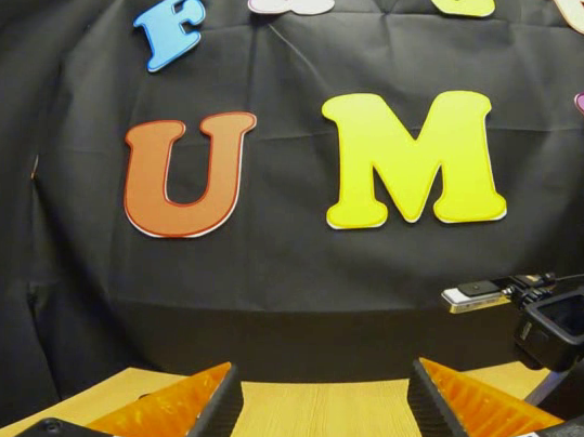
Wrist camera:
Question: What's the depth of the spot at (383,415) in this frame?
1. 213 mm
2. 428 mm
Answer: 2.

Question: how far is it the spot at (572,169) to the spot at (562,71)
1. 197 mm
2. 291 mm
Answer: 2.

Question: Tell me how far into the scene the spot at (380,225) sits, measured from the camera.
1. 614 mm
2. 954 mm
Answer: 1.

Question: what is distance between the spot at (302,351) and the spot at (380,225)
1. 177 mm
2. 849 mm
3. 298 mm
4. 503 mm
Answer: 3.

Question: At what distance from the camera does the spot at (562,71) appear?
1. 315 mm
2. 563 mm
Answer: 2.

